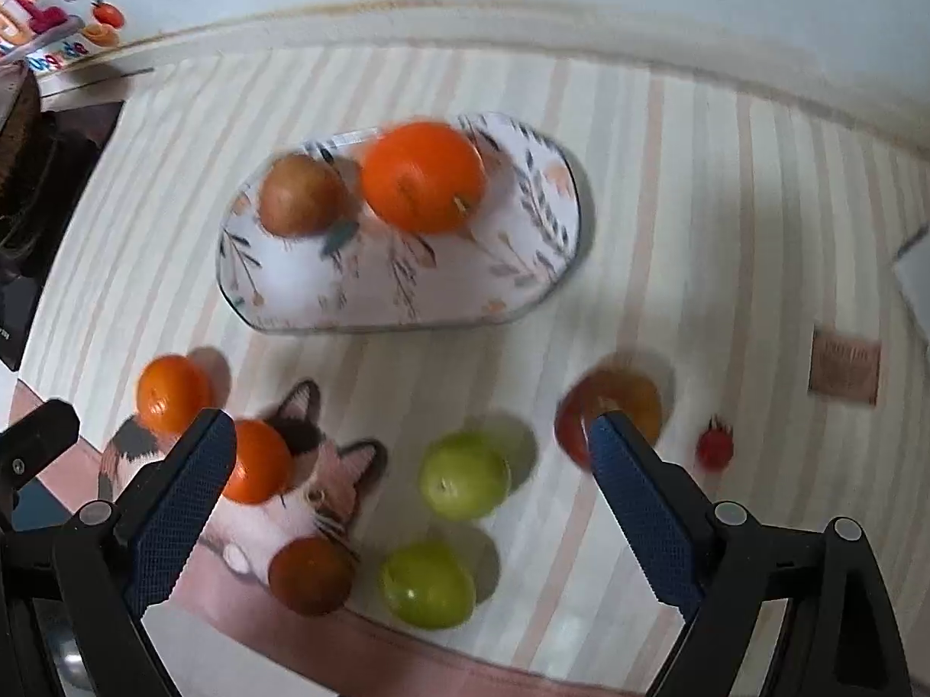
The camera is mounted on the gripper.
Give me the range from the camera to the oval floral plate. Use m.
About 0.312 m.
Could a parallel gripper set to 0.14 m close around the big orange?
Yes.
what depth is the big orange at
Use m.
Roughly 0.277 m.
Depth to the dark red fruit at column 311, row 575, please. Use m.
It's 0.243 m away.
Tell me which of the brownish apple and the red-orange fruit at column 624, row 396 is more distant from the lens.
Looks like the brownish apple.
